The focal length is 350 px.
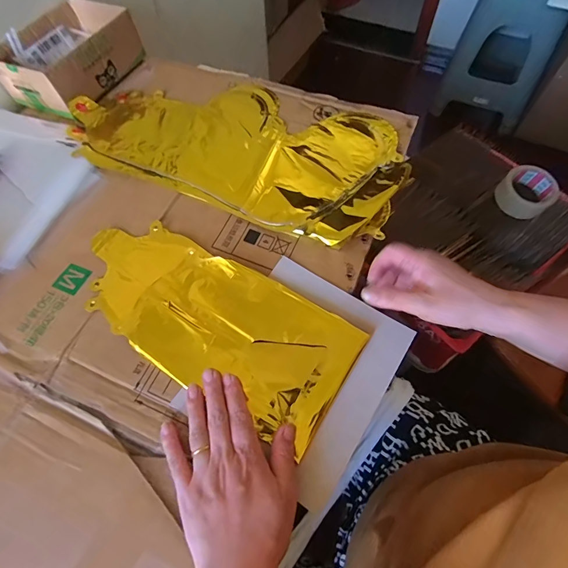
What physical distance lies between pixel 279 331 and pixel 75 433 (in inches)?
8.30

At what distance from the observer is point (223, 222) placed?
0.427 metres

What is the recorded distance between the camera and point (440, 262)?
1.113 feet

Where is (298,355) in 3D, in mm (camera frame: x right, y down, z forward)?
(14, 71, 350)

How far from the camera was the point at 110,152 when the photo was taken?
48.7 centimetres

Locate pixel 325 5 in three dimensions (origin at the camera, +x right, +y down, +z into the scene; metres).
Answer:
(0.267, -1.809, 2.280)

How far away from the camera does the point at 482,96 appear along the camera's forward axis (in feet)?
5.201

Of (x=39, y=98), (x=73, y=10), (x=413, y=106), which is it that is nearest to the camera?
(x=39, y=98)

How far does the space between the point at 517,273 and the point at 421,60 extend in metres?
1.769

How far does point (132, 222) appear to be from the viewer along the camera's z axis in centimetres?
42.9

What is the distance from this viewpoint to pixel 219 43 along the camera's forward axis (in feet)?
4.572

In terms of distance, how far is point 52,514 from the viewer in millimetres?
292

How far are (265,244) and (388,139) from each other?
234 mm

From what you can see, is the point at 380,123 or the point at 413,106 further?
the point at 413,106

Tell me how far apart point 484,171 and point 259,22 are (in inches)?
39.75

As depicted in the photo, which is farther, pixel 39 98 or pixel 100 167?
pixel 39 98

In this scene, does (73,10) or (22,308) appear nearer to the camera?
(22,308)

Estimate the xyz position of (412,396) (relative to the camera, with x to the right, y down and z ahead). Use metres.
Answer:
(0.197, 0.172, 0.538)

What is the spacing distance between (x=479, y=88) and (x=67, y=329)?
1.851m

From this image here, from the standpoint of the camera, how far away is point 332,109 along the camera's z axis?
51.8 cm

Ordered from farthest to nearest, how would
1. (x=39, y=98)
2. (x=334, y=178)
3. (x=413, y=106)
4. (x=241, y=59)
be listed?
(x=413, y=106), (x=241, y=59), (x=39, y=98), (x=334, y=178)

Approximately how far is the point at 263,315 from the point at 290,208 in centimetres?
14.5

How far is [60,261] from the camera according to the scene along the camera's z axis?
41.3cm
